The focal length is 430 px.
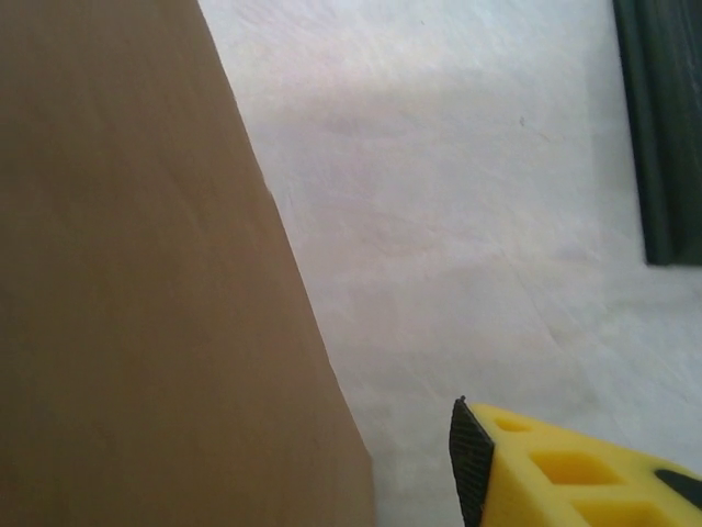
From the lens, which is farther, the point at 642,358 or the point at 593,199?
the point at 593,199

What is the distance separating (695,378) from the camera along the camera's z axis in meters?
0.137

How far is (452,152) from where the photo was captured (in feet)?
0.648

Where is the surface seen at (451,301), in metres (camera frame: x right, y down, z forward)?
(0.040, 0.014, 0.164)

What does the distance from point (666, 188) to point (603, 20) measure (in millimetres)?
116

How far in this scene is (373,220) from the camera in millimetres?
187

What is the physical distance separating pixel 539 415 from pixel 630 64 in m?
0.167

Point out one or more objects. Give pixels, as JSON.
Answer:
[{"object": "cardboard", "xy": [144, 286]}]

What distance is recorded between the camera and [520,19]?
0.759 feet

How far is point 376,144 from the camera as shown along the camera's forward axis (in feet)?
0.680

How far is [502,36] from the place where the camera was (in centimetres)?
22.7

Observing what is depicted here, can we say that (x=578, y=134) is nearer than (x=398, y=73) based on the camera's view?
Yes

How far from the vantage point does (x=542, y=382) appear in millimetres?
145

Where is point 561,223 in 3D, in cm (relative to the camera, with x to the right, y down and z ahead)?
(8.6, -1.7, 17.1)

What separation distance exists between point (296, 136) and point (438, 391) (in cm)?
14.2

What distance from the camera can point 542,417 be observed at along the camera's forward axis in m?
0.140

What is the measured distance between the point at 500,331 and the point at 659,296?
0.057 m

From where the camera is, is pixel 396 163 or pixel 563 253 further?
pixel 396 163
